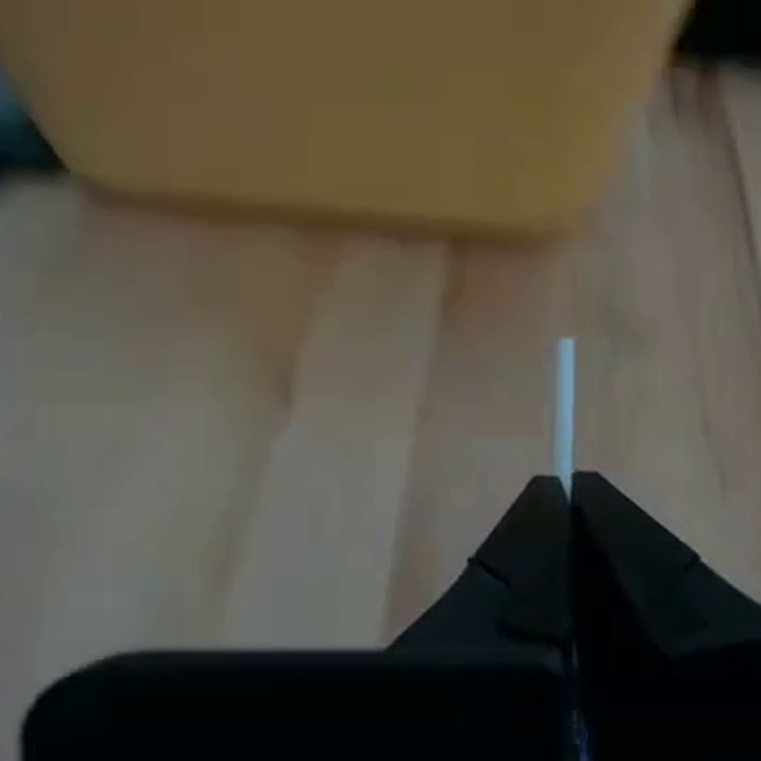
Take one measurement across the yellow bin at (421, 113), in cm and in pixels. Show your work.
Real size ≈ 22.5 cm
Opposite edges: (32, 116), (626, 116)
Size in pixels = 626 - 32 = 594 px
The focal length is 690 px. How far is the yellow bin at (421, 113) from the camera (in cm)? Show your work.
Distance = focal length * real size / size in pixels = 690 * 22.5 / 594 = 26.1 cm
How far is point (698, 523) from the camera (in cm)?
22.6
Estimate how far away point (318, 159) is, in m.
0.261
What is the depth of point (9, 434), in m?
0.224
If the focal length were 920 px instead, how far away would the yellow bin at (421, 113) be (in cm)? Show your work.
Distance = focal length * real size / size in pixels = 920 * 22.5 / 594 = 34.8 cm
